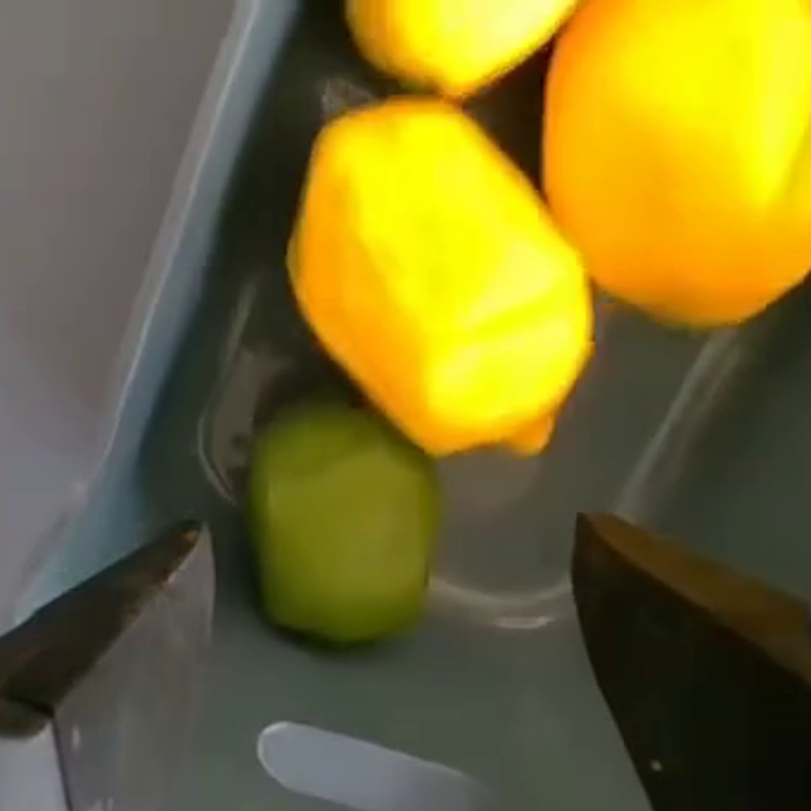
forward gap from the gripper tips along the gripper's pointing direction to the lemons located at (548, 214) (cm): 5
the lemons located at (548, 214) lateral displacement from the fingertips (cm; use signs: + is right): 3
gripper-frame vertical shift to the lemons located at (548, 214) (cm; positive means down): -4
